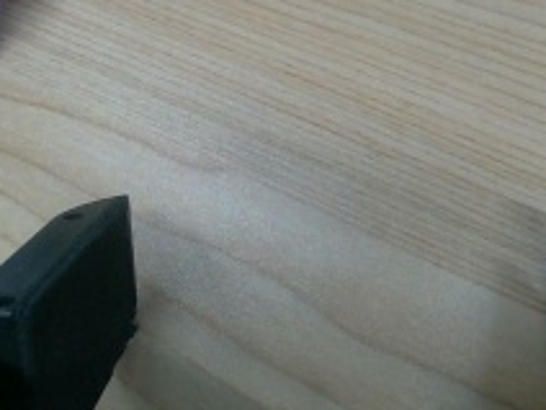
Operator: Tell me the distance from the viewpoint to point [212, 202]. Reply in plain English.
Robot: Its depth is about 113 mm.
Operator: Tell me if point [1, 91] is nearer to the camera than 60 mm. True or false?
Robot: False
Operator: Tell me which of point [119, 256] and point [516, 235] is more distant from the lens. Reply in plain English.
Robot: My answer is point [516, 235].
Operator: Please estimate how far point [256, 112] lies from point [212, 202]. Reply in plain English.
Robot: roughly 24 mm
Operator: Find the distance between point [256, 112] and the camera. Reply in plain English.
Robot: Estimated at 123 mm.
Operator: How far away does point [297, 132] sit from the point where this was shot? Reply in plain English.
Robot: Its depth is about 121 mm.
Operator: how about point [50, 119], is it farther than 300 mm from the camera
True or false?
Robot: False
